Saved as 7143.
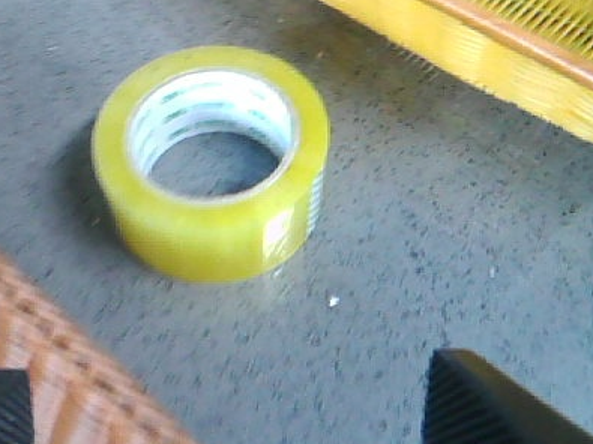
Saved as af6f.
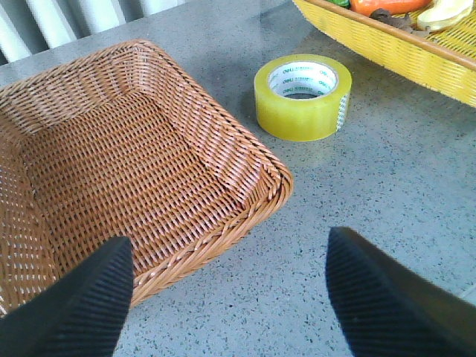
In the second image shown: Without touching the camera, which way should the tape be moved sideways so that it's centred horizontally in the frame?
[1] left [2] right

[1] left

